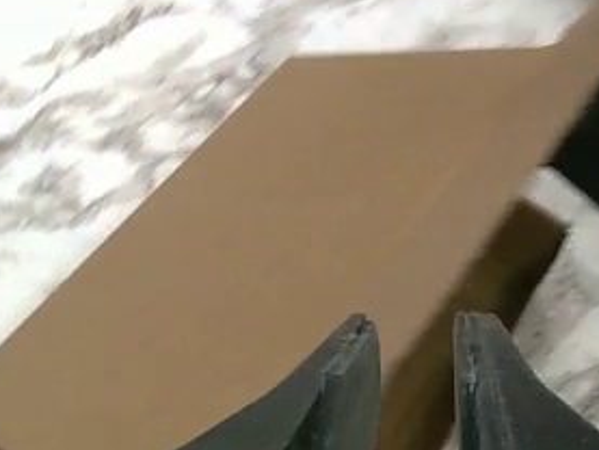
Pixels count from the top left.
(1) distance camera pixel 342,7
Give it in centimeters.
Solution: 59.4 cm
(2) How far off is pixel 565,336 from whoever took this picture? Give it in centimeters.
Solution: 48.3 cm
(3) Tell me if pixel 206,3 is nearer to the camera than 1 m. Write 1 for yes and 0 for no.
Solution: 1
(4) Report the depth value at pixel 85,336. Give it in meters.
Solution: 0.390 m
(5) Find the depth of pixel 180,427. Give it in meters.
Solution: 0.318 m
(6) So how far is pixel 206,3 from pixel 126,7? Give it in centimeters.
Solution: 5.1 cm
